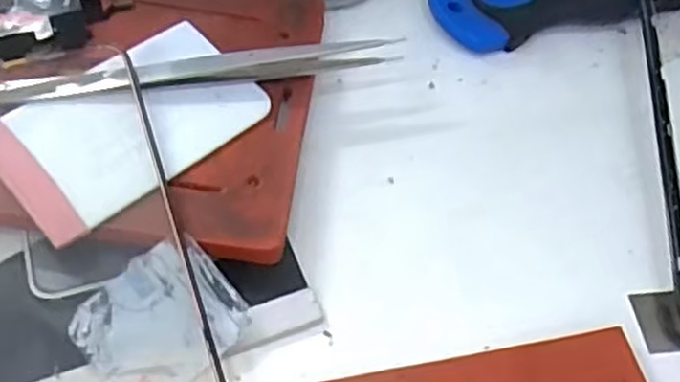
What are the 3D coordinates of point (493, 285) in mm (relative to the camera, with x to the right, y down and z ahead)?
(46, 28, 226)

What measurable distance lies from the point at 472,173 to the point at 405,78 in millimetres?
45

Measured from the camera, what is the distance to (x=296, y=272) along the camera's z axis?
0.220 m

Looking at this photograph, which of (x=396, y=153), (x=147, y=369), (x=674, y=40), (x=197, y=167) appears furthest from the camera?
(x=674, y=40)

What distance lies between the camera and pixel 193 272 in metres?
0.207

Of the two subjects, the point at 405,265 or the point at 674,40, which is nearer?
the point at 405,265

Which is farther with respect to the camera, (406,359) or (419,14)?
(419,14)

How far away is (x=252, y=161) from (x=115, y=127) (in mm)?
43

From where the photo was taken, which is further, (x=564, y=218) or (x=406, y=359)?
(x=564, y=218)

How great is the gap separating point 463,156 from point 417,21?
6.3 centimetres

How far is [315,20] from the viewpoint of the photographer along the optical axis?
27.1 cm

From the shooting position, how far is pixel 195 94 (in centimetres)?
23.9

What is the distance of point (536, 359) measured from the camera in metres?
0.209

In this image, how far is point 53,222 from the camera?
20.8 centimetres

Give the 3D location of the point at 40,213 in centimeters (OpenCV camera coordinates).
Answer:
(-8.3, 0.6, 20.9)

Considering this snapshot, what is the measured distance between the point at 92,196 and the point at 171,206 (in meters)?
0.023

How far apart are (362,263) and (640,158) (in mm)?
105

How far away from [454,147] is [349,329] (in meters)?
0.075

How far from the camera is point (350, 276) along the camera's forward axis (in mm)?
223

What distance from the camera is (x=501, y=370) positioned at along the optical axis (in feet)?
0.678

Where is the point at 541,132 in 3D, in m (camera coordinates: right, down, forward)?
(0.071, -0.020, 0.259)

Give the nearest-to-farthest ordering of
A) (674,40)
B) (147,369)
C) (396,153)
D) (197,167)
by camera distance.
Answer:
(147,369) → (197,167) → (396,153) → (674,40)

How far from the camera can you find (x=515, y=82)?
10.58 inches
